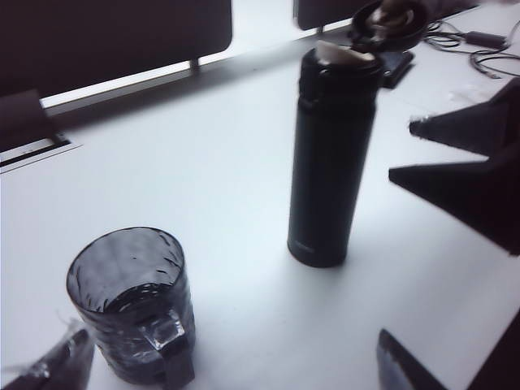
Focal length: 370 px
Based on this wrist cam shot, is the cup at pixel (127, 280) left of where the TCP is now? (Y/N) Y
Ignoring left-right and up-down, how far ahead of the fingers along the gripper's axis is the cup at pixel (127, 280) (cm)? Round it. 17 cm
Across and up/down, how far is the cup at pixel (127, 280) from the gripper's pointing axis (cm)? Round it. left 11 cm, down 13 cm
